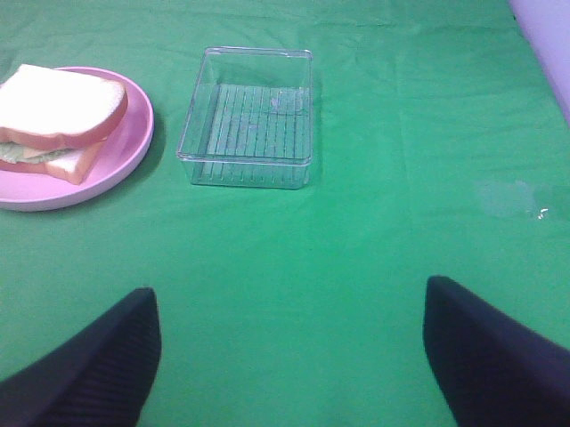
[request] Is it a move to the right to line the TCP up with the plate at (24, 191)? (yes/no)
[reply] No.
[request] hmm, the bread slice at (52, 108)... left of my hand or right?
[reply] Left.
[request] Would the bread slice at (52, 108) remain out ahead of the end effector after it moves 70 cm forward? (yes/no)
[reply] No.
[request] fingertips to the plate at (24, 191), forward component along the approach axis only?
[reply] 12.8 in.
